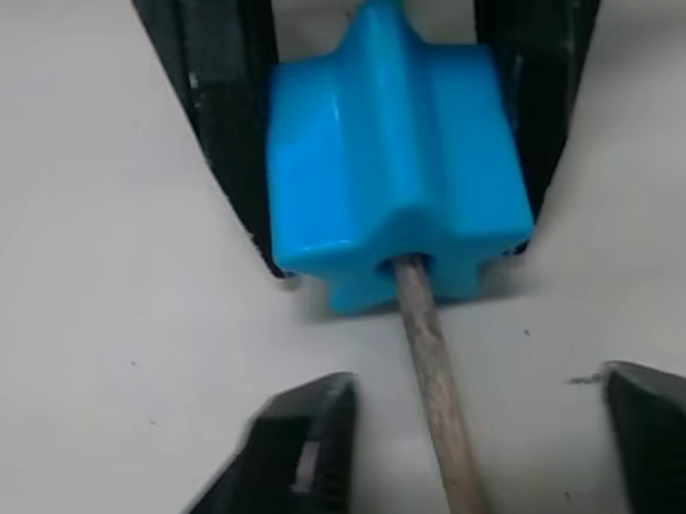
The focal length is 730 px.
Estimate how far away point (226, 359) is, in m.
0.104
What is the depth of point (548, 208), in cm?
11.1
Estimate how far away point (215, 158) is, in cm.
9.4
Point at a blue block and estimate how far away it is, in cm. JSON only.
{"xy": [394, 159], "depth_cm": 8.3}
